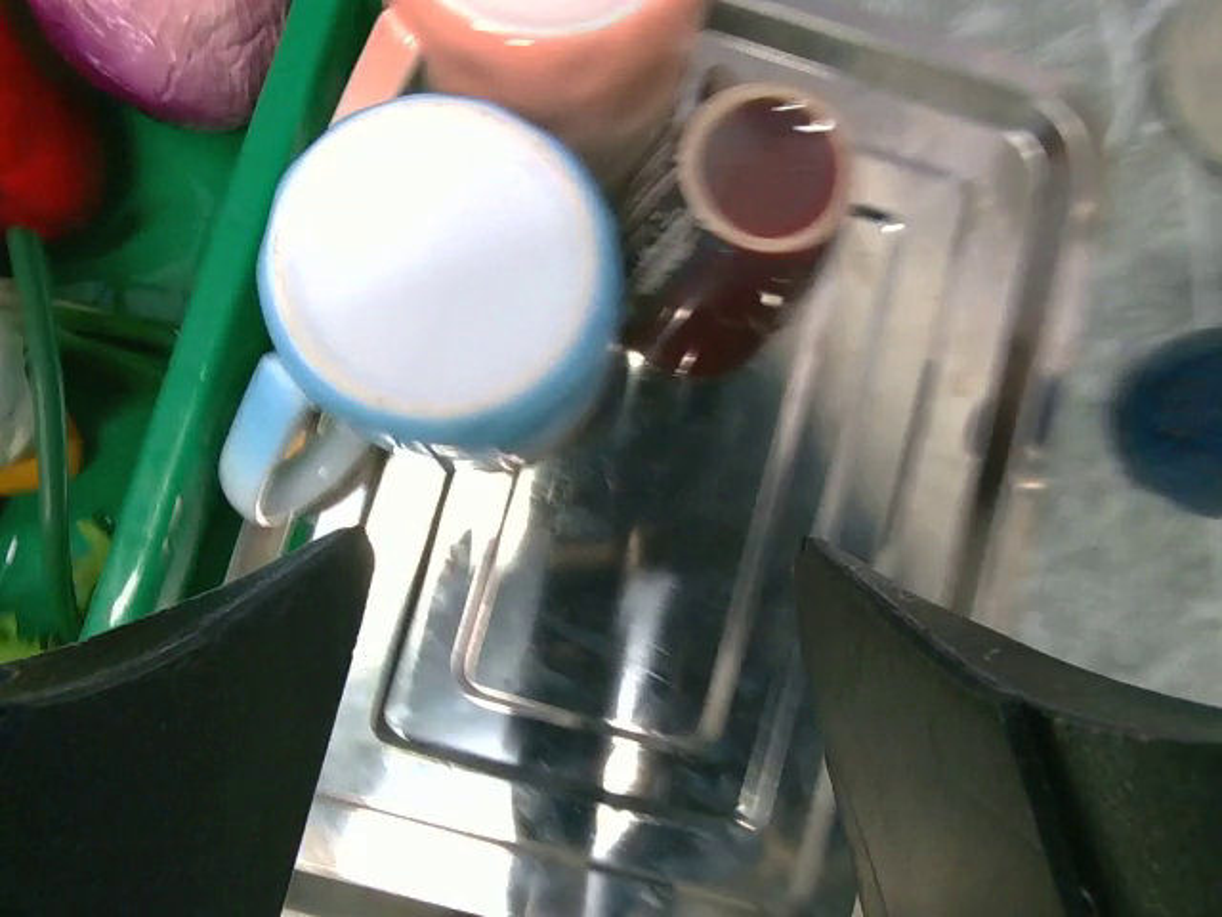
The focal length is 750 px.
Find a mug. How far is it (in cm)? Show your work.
Position in the image: (443, 268)
Endpoints: (259, 291), (613, 359)
Size in pixels = √((613 - 259)² + (359 - 291)²) = 360 px
Real size ≈ 8.1 cm
Distance = focal length × real size / size in pixels = 750 × 8.1 / 360 = 16.9 cm
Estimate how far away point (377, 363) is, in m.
0.16
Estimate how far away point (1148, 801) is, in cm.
5.2
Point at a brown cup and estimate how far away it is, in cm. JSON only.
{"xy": [732, 220], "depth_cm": 17.2}
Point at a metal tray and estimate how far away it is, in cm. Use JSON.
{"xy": [575, 726], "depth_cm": 24.7}
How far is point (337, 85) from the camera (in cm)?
20.0
